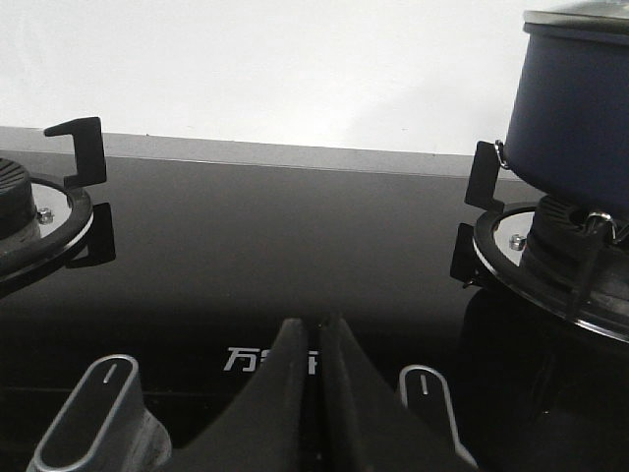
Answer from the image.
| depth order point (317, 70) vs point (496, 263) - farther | Point (317, 70). |
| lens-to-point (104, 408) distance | 14.0 centimeters. |
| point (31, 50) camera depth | 50.7 centimeters. |
